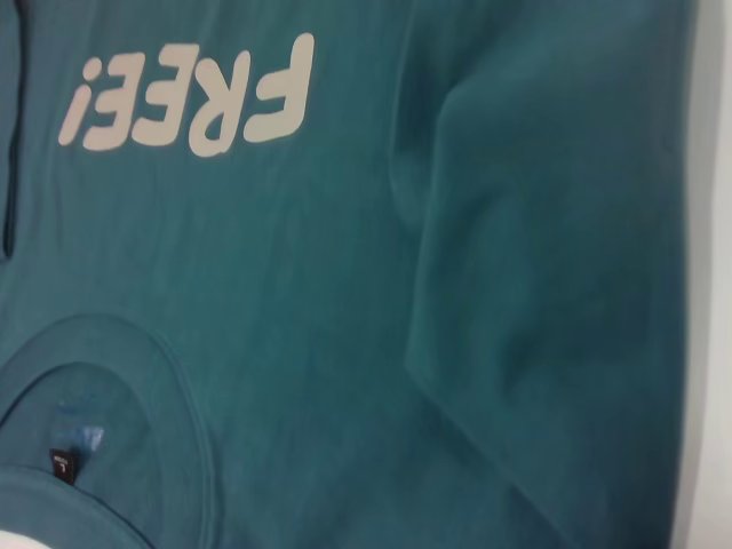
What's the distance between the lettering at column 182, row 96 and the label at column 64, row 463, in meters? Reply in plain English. The estimated distance from the label at column 64, row 463 to the lettering at column 182, row 96 is 0.180 m.
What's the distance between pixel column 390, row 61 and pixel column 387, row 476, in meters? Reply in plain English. The estimated distance from pixel column 387, row 476 to pixel column 390, row 61 is 0.157 m.
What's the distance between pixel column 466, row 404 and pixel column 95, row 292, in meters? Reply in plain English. The estimated distance from pixel column 95, row 292 to pixel column 466, row 404 is 0.204 m.
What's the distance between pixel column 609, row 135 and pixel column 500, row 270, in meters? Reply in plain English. The estimated distance from pixel column 500, row 270 to pixel column 609, row 135 is 0.053 m.
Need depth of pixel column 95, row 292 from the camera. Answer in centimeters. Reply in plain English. From the lens, pixel column 95, row 292 is about 33.8 cm away.
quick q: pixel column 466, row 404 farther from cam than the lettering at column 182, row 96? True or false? False.
